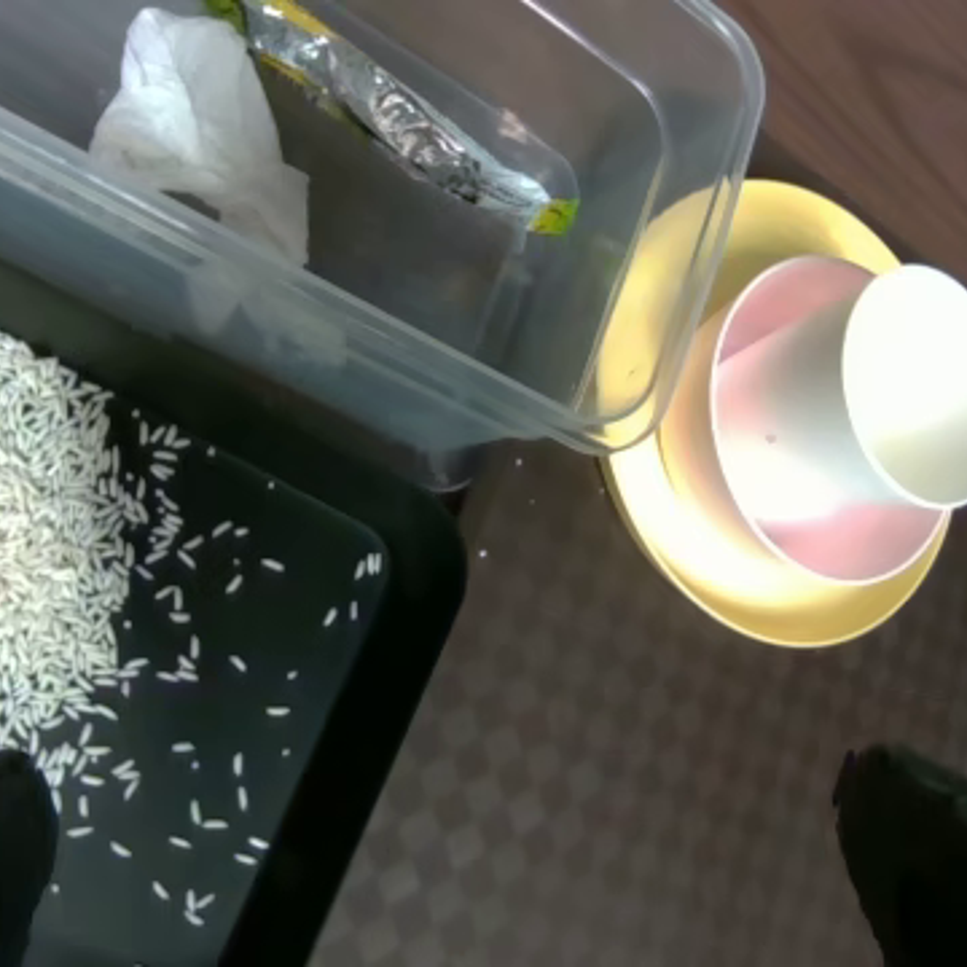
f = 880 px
Could you estimate how far the shallow black tray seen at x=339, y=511 is from the camera?
[a] 13.2 cm
[b] 28.7 cm
[c] 42.3 cm
[d] 19.4 cm
=> [b]
In the image, to point at the white tissue, up or down for the end effector?
[a] down
[b] up
=> [b]
Is my end effector aligned on the shallow black tray inside 5 cm?
[a] Yes
[b] No
=> [b]
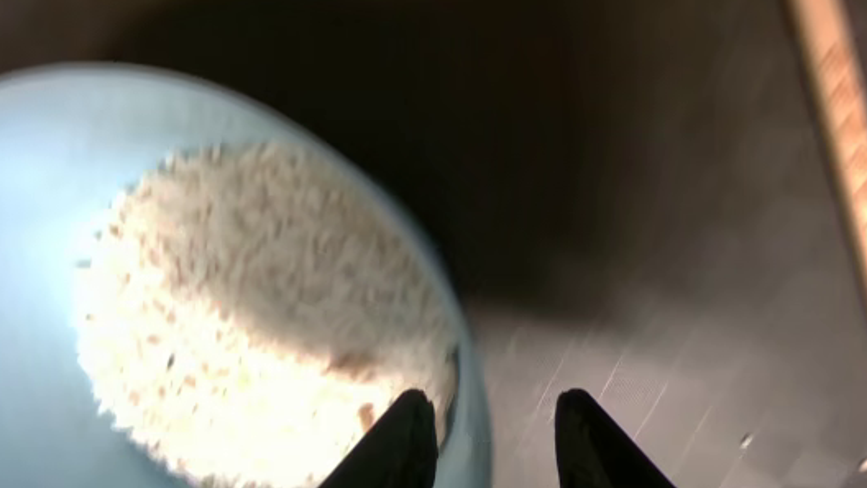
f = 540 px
Could you estimate how far the rice-filled blue bowl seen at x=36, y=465 is from the camera?
[a] 48.6 cm
[b] 11.8 cm
[c] 24.0 cm
=> [b]
In the image, to point at the rice-filled blue bowl, up or down for the end effector?
[a] down
[b] up
=> [a]
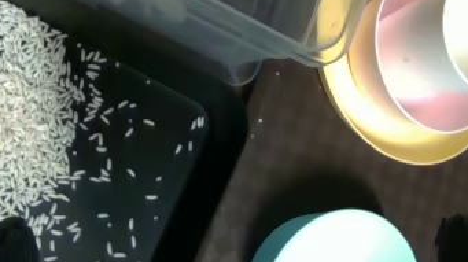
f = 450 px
Could you estimate how far the black tray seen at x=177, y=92 is from the camera?
[a] 28.5 cm
[b] 68.9 cm
[c] 44.3 cm
=> [a]
